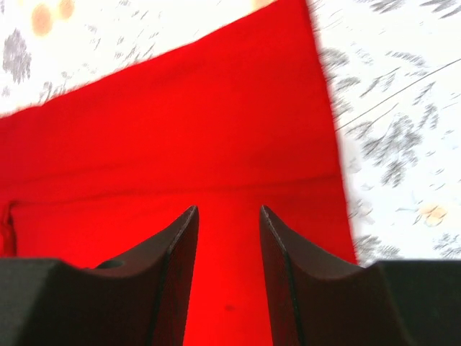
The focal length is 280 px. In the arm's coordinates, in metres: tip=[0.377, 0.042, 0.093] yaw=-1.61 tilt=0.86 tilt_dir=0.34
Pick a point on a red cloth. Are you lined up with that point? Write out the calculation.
Red cloth: at (218, 125)
Spot straight below the gripper: (268, 193)
Gap right in the image ≈ -0.042 m
Gap up in the image ≈ 0.052 m
Image right, in the arm's axes = (cos(yaw), sin(yaw)) = (cos(-1.61), sin(-1.61)) = (-0.039, -0.999)
Image up, in the arm's axes = (-sin(yaw), cos(yaw)) = (0.999, -0.039)
Move = gap right × image right + gap up × image up = -0.042 × (-0.039, -0.999) + 0.052 × (0.999, -0.039) = (0.054, 0.040) m
Target = tip + move = (0.377, 0.042) + (0.054, 0.040) = (0.431, 0.082) m
Distance to move = √(0.054² + 0.040²) = 0.067 m
Lined up (within 0.02 m)? 0.067 ≥ 0.02, so no
